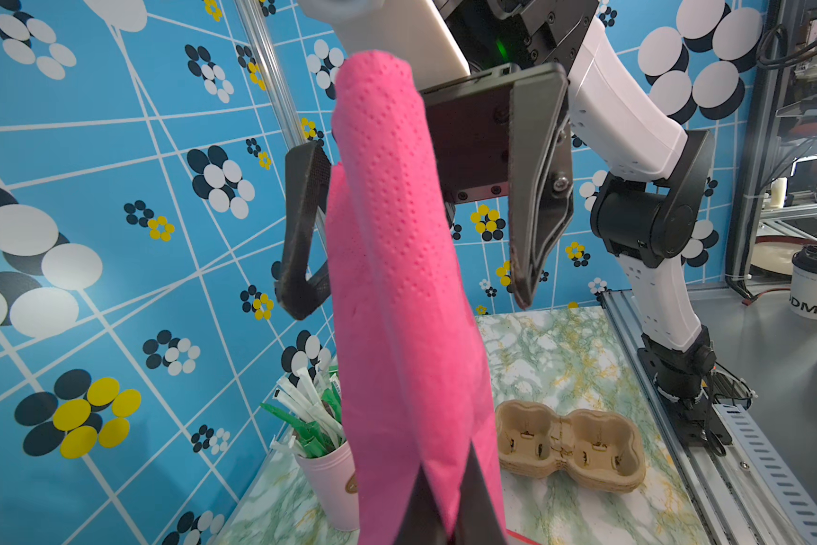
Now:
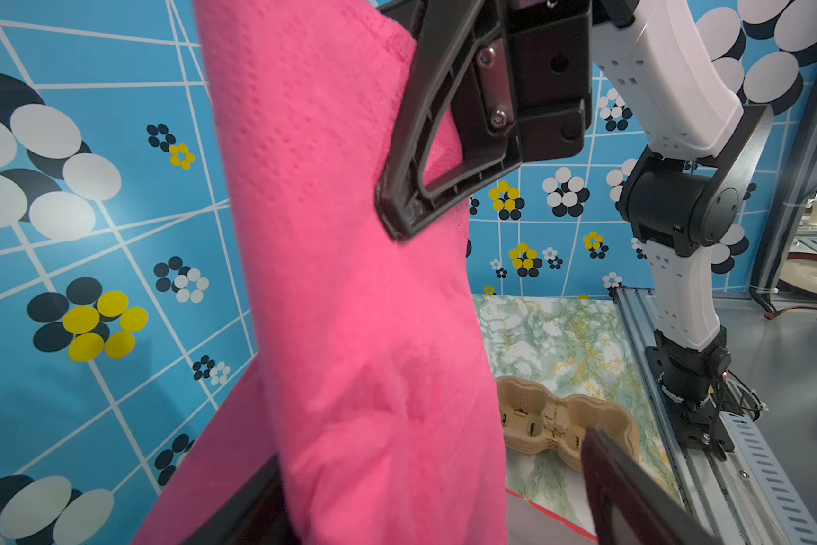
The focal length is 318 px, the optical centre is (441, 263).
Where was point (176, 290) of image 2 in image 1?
[168, 365]
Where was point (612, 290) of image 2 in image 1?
[599, 295]
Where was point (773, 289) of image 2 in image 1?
[746, 275]
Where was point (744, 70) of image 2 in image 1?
[691, 80]
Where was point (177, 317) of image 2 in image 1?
[170, 391]
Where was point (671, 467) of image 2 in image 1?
[677, 468]
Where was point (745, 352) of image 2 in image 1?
[730, 339]
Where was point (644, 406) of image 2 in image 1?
[644, 409]
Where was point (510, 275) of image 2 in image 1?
[500, 293]
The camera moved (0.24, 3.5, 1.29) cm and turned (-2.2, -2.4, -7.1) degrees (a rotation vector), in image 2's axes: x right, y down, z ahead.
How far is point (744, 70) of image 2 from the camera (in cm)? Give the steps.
Same point in image 1: (691, 80)
Lens distortion: small, but non-square pixels can throw off triangulation
Estimated depth ~ 60.3 cm
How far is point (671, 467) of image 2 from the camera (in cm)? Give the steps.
Same point in image 1: (677, 468)
Lens distortion: small, but non-square pixels can throw off triangulation
Estimated depth ~ 46.1 cm
